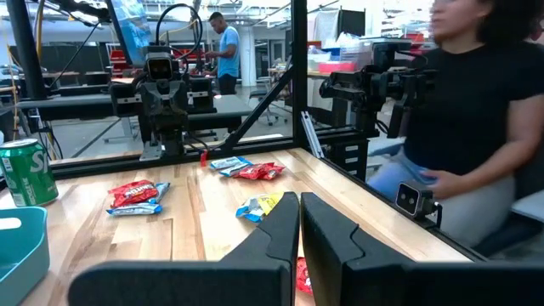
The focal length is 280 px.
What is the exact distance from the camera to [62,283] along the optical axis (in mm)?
335

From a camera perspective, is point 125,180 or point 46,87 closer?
point 125,180

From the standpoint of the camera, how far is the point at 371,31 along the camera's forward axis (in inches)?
139.46

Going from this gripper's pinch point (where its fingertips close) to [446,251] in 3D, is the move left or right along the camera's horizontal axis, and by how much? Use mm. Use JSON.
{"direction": "right", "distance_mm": 221}

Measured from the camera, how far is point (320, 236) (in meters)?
0.07

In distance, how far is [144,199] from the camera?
50.6 centimetres

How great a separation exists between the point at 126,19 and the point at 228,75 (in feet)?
8.31

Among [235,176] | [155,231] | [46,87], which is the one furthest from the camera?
[46,87]

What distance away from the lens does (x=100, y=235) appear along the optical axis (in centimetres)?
42.8

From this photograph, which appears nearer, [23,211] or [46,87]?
[23,211]

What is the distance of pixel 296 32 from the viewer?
0.72 metres

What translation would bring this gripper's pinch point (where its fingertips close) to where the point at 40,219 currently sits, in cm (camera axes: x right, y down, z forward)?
(-30.9, 6.3, 23.9)

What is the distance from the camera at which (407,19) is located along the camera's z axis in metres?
3.34

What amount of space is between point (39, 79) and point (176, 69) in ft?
2.36

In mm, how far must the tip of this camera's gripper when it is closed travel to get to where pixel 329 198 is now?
424

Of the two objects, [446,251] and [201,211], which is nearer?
[446,251]

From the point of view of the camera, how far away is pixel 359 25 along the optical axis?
3.53m

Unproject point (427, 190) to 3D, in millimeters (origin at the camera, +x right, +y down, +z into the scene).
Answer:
(232, 54, 417)

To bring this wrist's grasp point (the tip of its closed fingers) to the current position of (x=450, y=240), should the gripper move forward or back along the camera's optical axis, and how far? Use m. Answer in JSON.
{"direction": "forward", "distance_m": 0.276}

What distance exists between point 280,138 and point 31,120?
871 millimetres

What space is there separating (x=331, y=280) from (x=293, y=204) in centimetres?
2.9

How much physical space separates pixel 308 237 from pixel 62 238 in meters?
0.49

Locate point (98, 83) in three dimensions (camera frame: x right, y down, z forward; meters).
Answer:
(-0.804, -0.327, 1.245)

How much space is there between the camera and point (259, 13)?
4096 mm

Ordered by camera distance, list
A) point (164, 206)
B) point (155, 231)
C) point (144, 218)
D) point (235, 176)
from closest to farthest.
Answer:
point (155, 231) → point (144, 218) → point (164, 206) → point (235, 176)

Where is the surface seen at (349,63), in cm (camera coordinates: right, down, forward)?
(58.7, -71.9, 214.1)
